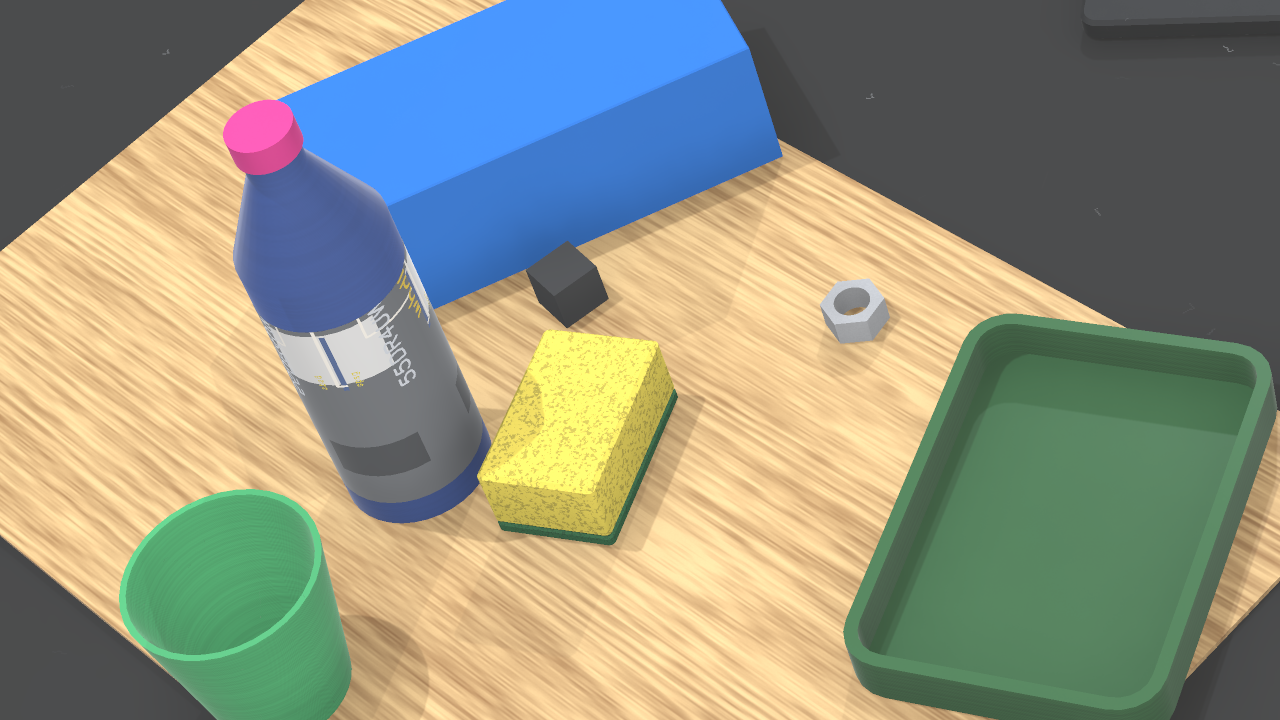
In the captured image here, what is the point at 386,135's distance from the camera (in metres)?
1.517

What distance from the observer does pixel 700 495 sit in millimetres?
1423

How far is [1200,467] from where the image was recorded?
1360 millimetres

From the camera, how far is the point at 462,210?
59.19 inches

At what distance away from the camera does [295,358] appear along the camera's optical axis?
1381 millimetres

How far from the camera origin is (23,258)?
5.371 ft

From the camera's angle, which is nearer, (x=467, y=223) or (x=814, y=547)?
(x=814, y=547)

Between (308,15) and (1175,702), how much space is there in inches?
25.65

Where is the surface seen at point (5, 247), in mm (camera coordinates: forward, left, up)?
(1646, 322, 57)

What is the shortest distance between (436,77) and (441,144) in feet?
0.152

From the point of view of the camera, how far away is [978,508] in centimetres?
137.6

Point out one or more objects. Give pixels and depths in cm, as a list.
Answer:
- bottle (352, 324): 136.0 cm
- box (541, 128): 149.4 cm

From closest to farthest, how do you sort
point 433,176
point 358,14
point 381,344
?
point 381,344, point 433,176, point 358,14

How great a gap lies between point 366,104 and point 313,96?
30 mm

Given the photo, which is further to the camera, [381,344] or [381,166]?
[381,166]

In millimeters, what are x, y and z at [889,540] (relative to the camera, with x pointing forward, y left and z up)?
(1351, -104, -75)

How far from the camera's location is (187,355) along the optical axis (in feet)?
5.124

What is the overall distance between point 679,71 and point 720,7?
4.3 cm
